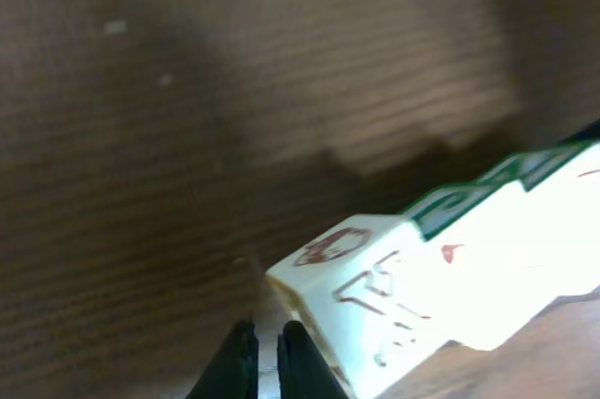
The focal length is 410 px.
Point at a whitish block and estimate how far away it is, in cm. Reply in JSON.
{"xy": [356, 283], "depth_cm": 8.6}
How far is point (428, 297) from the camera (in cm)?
9.0
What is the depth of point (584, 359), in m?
0.139
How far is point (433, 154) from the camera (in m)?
0.127
